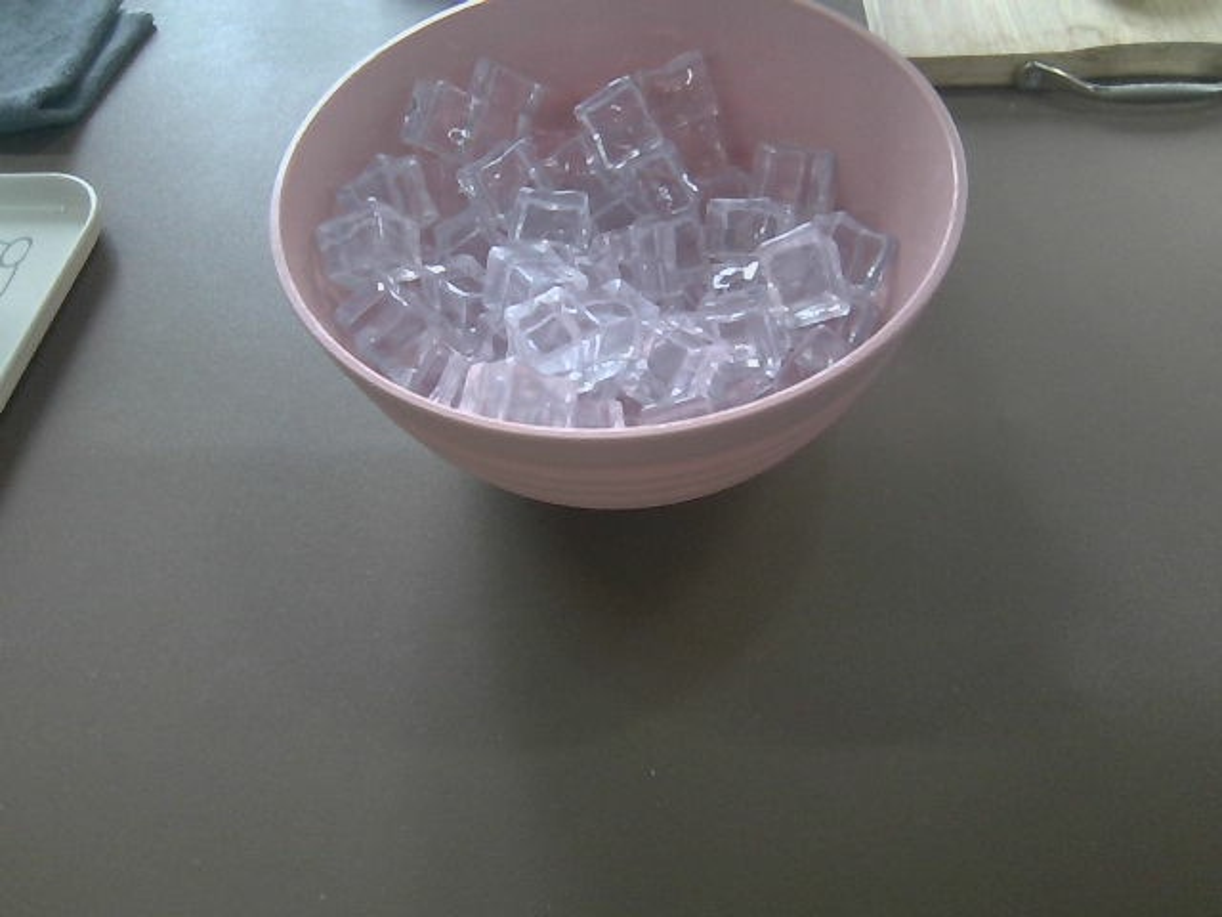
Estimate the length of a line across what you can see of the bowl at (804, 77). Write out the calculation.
Physical size ≈ 17.7 cm
Opposite edges: (273, 254), (953, 254)
Apparent size = 953 − 273 = 680 px
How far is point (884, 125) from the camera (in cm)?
27.5
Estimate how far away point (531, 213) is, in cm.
30.2
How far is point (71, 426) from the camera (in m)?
0.344
